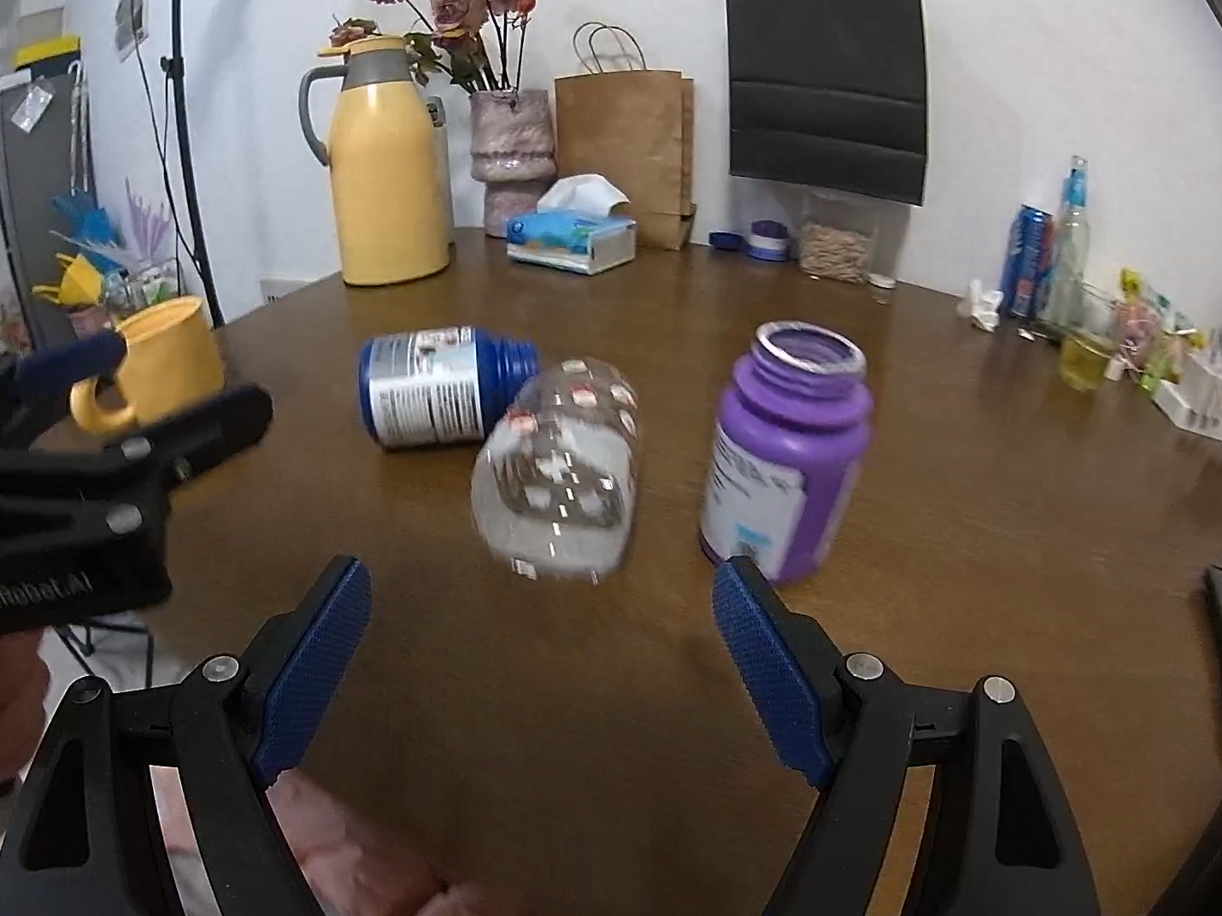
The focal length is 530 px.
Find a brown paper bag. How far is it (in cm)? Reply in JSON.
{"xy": [619, 155], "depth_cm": 67.6}
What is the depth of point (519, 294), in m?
0.54
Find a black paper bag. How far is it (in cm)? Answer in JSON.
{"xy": [824, 78], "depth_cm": 44.7}
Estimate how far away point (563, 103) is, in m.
0.69
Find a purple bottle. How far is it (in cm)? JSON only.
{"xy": [790, 454], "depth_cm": 16.7}
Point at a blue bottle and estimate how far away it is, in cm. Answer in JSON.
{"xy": [439, 385], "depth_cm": 26.5}
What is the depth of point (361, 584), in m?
0.11
